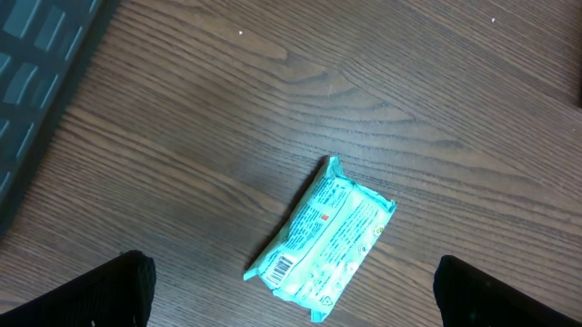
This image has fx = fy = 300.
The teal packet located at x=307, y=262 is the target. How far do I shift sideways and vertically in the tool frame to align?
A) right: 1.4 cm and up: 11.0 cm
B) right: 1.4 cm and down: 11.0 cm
B) right: 1.4 cm and down: 11.0 cm
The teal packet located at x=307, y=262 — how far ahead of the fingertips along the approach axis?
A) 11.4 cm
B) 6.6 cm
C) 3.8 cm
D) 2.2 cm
A) 11.4 cm
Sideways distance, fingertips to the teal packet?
Right: 1.4 cm.
